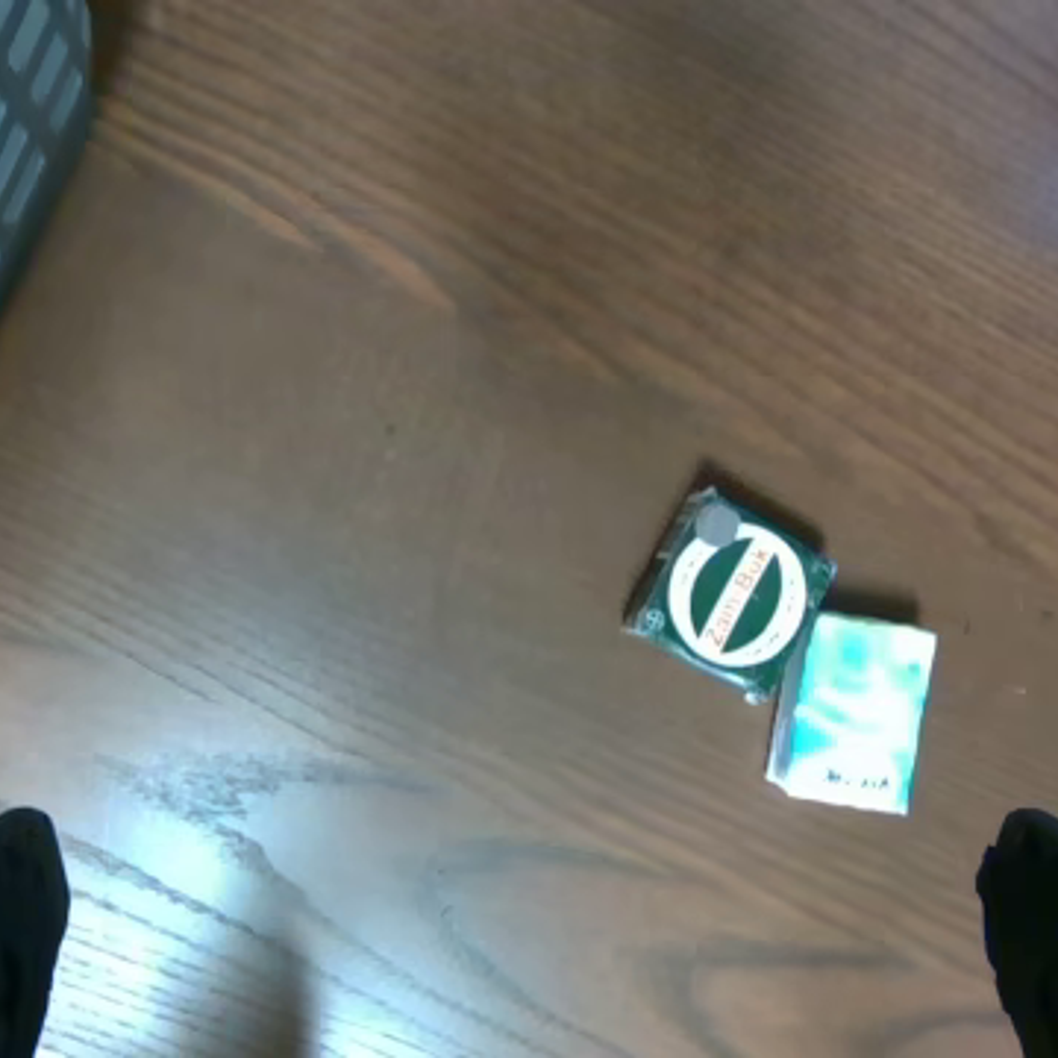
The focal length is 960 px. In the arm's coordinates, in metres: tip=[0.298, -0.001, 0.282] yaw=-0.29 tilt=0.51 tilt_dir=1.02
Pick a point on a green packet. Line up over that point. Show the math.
Green packet: at (844, 745)
Going straight down, the gripper lands at: (409, 639)
Offset right in the image ≈ 0.170 m
Offset up in the image ≈ -0.039 m
Image right, in the arm's axes = (cos(yaw), sin(yaw)) = (cos(-0.29), sin(-0.29)) = (0.958, -0.286)
Image up, in the arm's axes = (-sin(yaw), cos(yaw)) = (0.286, 0.958)
Move = offset right × image right + offset up × image up = 0.170 × (0.958, -0.286) + (-0.039) × (0.286, 0.958) = (0.152, -0.086) m
Goal = tip + move = (0.298, -0.001) + (0.152, -0.086) = (0.450, -0.087) m
Distance to move = √(0.152² + (-0.086)²) = 0.175 m
Lined up before the move (within 0.02 m)? 0.175 ≥ 0.02, so no
